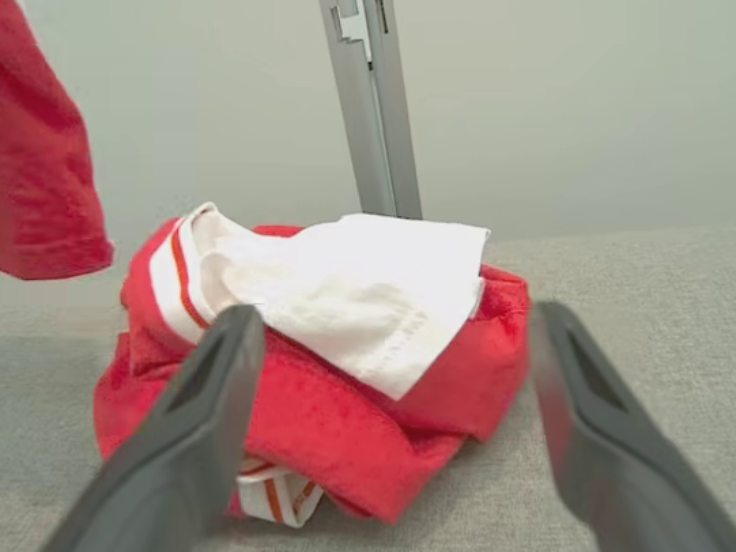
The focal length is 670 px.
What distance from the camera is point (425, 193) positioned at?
790 millimetres

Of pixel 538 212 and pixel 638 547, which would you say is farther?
pixel 538 212

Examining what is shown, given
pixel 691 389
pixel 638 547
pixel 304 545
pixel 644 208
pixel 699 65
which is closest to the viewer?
pixel 638 547

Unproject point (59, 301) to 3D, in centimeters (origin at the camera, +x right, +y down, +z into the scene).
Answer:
(-22.8, 1.9, 49.5)

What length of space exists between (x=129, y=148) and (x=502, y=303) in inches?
25.45

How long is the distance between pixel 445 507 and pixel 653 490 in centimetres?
19.2

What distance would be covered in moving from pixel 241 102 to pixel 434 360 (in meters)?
0.59

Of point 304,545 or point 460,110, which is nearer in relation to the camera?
point 304,545

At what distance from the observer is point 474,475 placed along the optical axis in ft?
0.88

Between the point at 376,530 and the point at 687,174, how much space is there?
620 millimetres

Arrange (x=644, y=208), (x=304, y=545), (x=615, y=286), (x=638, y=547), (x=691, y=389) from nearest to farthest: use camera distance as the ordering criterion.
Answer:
1. (x=638, y=547)
2. (x=304, y=545)
3. (x=691, y=389)
4. (x=615, y=286)
5. (x=644, y=208)

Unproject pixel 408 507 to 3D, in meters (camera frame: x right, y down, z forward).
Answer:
(0.016, 0.089, 0.258)

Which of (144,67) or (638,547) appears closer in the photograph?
(638,547)

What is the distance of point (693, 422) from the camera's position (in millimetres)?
275

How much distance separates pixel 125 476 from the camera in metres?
0.08

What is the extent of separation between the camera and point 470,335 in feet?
0.84

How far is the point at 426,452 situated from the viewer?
0.25 metres

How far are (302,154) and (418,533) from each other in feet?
1.92

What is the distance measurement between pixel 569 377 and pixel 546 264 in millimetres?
345

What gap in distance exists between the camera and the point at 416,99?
73.7 cm

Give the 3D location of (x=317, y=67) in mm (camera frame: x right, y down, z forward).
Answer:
(-54, -226, 726)

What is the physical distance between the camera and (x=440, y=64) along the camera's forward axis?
71.4 cm

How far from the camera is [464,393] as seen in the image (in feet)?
0.83
